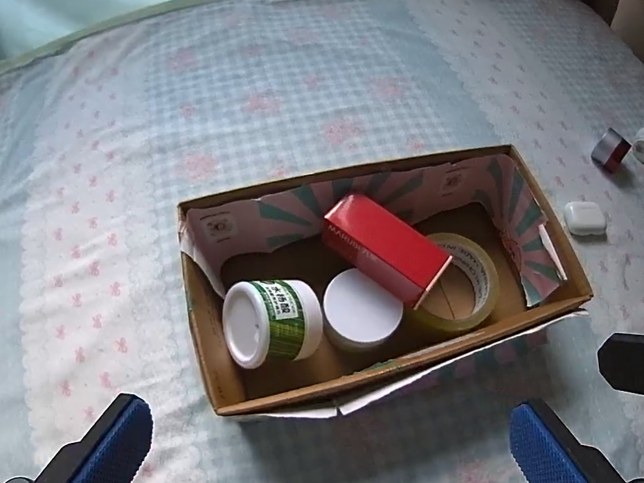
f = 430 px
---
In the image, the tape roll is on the right.
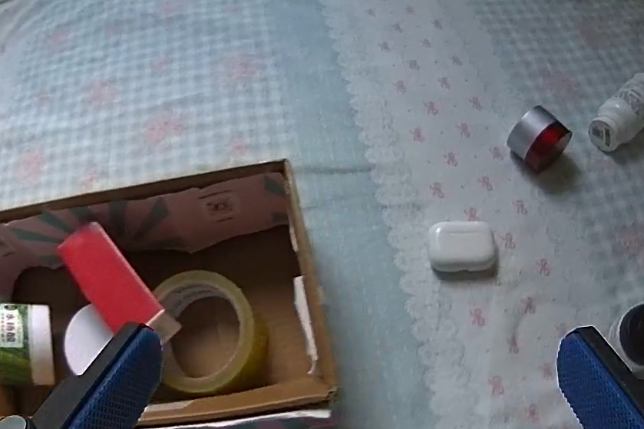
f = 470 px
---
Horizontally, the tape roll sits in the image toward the left.
